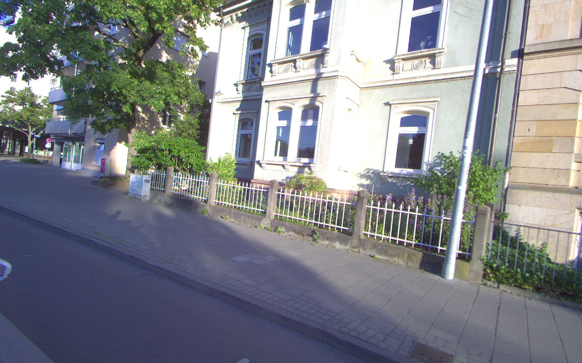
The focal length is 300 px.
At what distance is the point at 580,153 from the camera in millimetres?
7329

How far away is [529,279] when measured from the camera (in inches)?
191

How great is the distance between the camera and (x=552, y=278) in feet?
15.4

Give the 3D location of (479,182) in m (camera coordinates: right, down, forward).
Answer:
(4.79, -0.18, 7.64)

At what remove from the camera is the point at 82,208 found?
8.92 m

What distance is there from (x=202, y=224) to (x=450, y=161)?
279 inches

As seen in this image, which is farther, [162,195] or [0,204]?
[162,195]

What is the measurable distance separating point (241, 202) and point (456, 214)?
7.27 metres

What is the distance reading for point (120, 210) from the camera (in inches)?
360

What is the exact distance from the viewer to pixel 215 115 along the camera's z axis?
15.6 meters

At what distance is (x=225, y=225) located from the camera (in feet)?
27.6

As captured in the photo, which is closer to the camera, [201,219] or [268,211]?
[268,211]

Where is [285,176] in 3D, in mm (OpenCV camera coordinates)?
(-242, -475, 11068)

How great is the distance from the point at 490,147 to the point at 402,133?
2.61 metres

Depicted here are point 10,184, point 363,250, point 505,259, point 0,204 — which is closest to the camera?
point 505,259

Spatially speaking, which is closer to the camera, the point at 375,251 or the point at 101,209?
the point at 375,251

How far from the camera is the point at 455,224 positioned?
5.27 metres

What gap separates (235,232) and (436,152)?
21.2 feet

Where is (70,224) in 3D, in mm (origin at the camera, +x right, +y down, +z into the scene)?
(-5016, 747, 6765)

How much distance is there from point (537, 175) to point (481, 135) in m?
1.69

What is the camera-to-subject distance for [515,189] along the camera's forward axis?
791cm

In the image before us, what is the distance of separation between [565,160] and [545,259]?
8.50 feet

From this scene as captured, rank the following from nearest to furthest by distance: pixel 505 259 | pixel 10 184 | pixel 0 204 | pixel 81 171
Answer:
1. pixel 505 259
2. pixel 0 204
3. pixel 10 184
4. pixel 81 171
